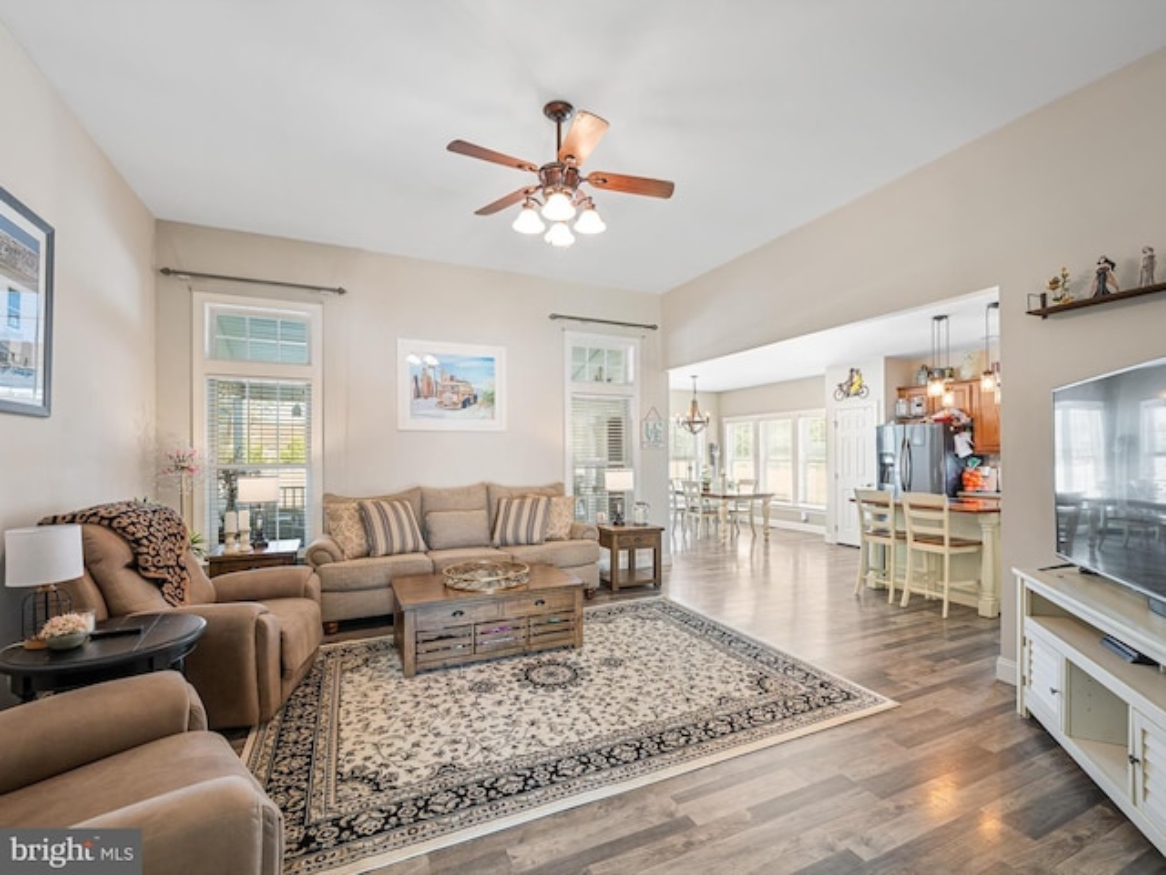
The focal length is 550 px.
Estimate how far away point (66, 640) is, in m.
1.985
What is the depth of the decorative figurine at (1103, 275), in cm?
266.0
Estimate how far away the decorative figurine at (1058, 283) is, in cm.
286.6
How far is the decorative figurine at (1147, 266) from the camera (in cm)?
252.1
